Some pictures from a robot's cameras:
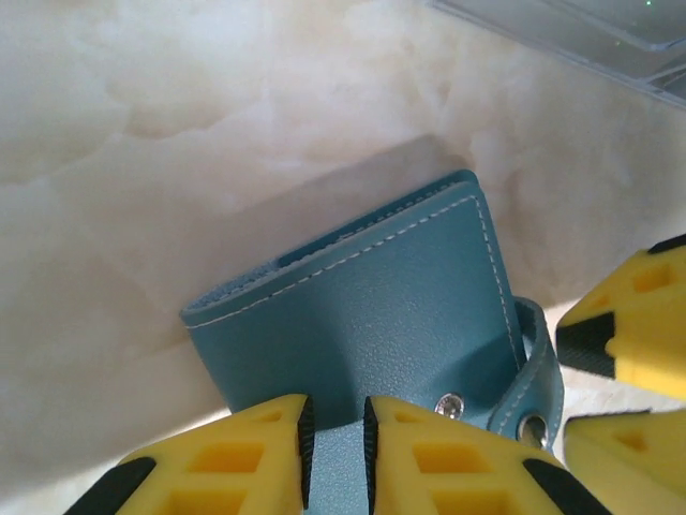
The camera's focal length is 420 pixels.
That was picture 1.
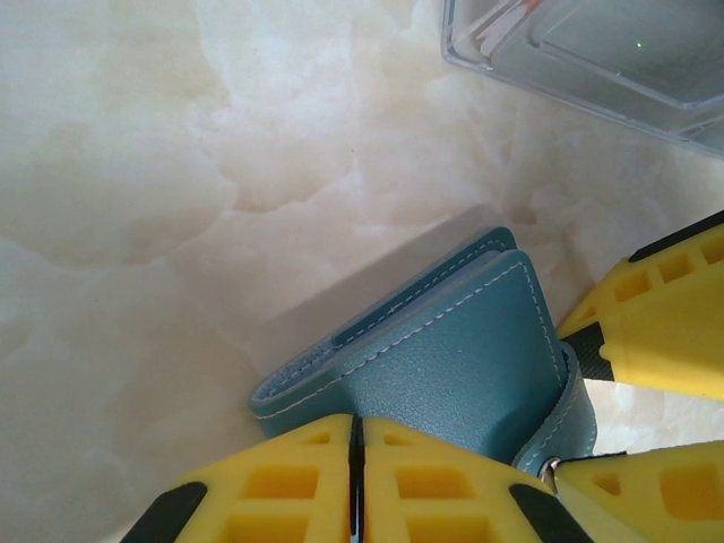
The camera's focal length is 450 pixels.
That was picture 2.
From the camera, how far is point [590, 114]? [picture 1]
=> approx. 13.3cm
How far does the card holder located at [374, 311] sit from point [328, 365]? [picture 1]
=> approx. 1.5cm
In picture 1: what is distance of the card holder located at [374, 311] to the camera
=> approx. 9.3cm
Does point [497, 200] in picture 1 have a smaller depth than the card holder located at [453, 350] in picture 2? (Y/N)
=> N
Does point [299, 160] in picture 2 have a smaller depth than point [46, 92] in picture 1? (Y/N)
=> N
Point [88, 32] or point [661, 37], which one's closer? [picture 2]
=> point [88, 32]
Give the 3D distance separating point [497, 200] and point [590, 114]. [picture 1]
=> approx. 4.5cm
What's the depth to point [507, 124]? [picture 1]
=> approx. 12.0cm
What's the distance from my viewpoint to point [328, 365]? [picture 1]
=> approx. 9.1cm
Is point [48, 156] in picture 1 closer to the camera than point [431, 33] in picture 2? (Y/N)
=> Y
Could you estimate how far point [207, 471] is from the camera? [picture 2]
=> approx. 6.7cm
